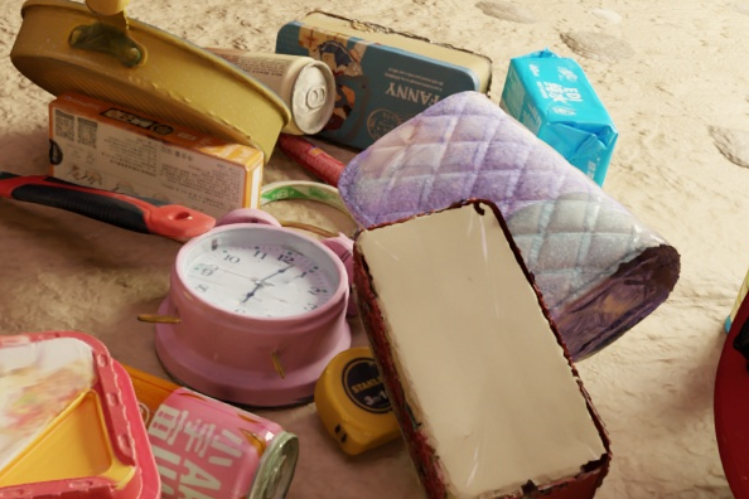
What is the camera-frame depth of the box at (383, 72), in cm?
90.5
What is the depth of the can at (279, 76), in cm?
89.3
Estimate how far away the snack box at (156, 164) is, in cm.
77.8
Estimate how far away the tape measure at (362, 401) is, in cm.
63.8
